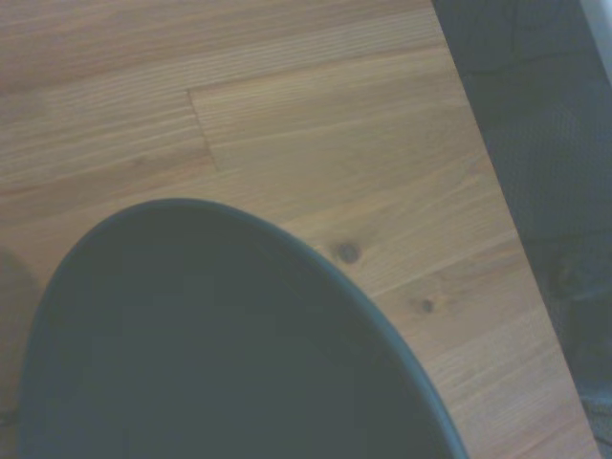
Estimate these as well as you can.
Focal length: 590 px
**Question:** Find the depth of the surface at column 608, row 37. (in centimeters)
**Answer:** about 43.2 centimeters

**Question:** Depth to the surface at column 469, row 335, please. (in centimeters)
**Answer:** about 35.0 centimeters

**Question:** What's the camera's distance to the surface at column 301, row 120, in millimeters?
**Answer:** about 331 millimeters

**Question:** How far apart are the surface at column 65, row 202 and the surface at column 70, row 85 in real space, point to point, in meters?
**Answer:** about 0.058 meters

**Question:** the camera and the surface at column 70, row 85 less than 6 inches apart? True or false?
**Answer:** false

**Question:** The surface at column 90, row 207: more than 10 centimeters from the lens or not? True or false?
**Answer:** true

